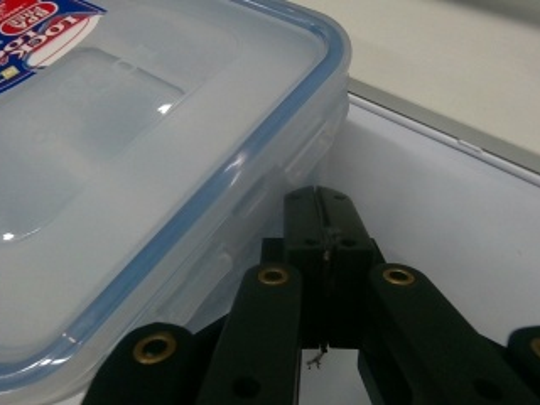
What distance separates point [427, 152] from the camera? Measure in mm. 161
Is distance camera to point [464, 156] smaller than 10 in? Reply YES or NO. YES
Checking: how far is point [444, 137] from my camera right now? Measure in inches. 6.3
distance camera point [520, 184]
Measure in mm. 148
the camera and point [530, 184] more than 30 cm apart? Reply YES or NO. NO
